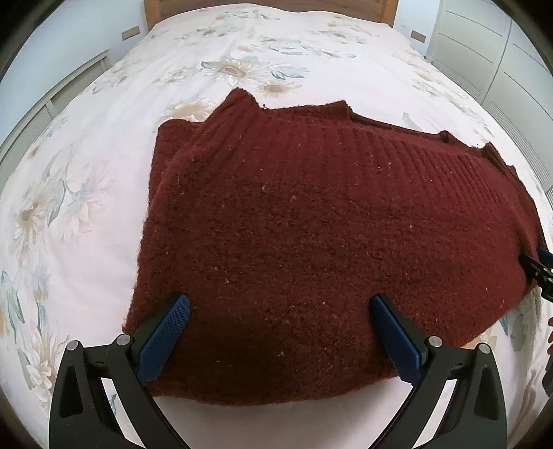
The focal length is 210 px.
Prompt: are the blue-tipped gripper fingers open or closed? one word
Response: Open

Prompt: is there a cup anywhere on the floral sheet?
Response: No, there's no cup on the sheet.

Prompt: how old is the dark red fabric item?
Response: Can't tell its age from a photo.

Prompt: What's the camera depth reading for pixel column 249, row 134, in millimetres? Format: JSON
Response: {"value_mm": 149}

Prompt: Report the depth value at the dark red knitted sweater at column 311, row 225. Report lengths in millimetres. Format: JSON
Response: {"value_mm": 116}

Prompt: camera distance: pixel column 202, row 226 less than pixel column 241, row 352? Format: JSON
Response: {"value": false}

